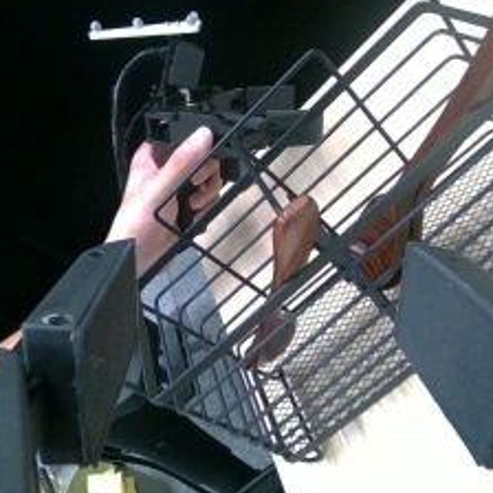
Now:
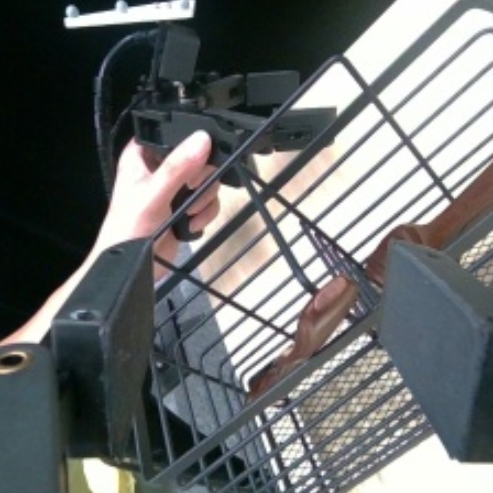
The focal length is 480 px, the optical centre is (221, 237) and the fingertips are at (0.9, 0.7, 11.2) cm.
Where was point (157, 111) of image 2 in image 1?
[166, 112]
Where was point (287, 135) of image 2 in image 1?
[280, 132]
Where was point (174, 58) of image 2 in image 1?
[182, 67]
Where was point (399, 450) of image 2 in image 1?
[375, 394]
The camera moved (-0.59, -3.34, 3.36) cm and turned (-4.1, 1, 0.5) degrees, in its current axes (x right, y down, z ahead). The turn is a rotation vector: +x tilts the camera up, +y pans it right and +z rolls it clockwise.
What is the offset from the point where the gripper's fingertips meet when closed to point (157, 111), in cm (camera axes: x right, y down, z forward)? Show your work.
In image 1: (166, 112)
Lens distortion: small
Corrected for the turn = (166, 112) rotated by (4.1, -1, -0.5) degrees = (155, 75)
Parallax in y = 75 - 111 = -36 px
Pixels from centre = 75 - 237 = -162 px
Depth = (focal length * move down - pixels from centre * move ahead) / parallax = (480 * (-3.34) - (-162) * 3.36) / (-36) = (-1603.2 - (-544.32)) / (-36) = -1058.88 / (-36) = 29.4 cm
Right of the camera = (x - centre x) * depth / focal length = (157 - 221) * 29.4 / 480 = -3.9 cm
Down from the camera = (y - centre y) * depth / focal length = (111 - 237) * 29.4 / 480 = -7.7 cm
From the fingertips = (right, down, depth) - fingertips = (-3.9, -7.7, 29.4) - (0.9, 0.7, 11.2) = (-4.8, -8.4, 18.2) cm
Is that point where the fingertips would close? no
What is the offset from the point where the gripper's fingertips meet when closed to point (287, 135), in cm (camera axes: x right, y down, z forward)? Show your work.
In image 1: (280, 132)
Lens distortion: small
Corrected for the turn = (280, 132) rotated by (4.1, -1, -0.5) degrees = (271, 95)
Parallax in y = 95 - 135 = -40 px
Pixels from centre = 95 - 237 = -142 px
Depth = (focal length * move down - pixels from centre * move ahead) / parallax = (480 * (-3.34) - (-142) * 3.36) / (-40) = (-1603.2 - (-477.12)) / (-40) = -1126.08 / (-40) = 28.2 cm
Right of the camera = (x - centre x) * depth / focal length = (287 - 221) * 28.2 / 480 = 3.9 cm
Down from the camera = (y - centre y) * depth / focal length = (135 - 237) * 28.2 / 480 = -6.0 cm
From the fingertips = (right, down, depth) - fingertips = (3.9, -6.0, 28.2) - (0.9, 0.7, 11.2) = (3.0, -6.7, 17.0) cm
Is that point where the fingertips would close? no
